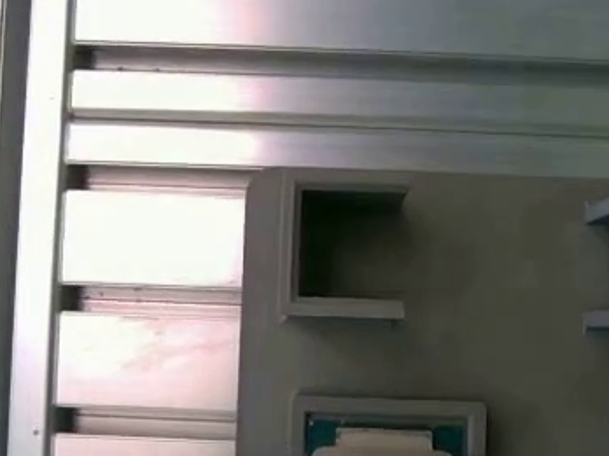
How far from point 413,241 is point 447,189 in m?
0.02

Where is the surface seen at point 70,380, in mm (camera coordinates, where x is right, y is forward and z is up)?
(-76, 224, -50)

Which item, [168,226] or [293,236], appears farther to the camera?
[168,226]

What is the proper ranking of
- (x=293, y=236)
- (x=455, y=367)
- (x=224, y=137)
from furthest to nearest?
1. (x=224, y=137)
2. (x=455, y=367)
3. (x=293, y=236)

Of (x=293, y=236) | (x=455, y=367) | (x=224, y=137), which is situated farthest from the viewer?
(x=224, y=137)

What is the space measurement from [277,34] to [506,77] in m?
0.08

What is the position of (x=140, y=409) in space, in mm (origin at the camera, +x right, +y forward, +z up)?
(-53, 223, -59)

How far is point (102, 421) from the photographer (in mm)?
224

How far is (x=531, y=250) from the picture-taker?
21.7 cm

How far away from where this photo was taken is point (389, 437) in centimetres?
19.9

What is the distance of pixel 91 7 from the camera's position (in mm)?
240

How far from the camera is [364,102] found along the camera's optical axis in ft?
0.77

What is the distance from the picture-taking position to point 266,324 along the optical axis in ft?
0.71

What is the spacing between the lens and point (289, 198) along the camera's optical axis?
0.18m

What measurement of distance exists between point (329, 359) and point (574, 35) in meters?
0.13

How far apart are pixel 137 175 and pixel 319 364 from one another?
0.286 feet

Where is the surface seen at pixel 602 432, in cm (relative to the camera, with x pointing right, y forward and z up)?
(9.3, 20.9, -6.4)

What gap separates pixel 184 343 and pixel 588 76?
159mm

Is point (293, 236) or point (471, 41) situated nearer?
point (293, 236)

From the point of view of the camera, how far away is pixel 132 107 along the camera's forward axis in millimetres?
236

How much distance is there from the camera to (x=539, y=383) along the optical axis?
0.21m

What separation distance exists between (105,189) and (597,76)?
16.7 cm
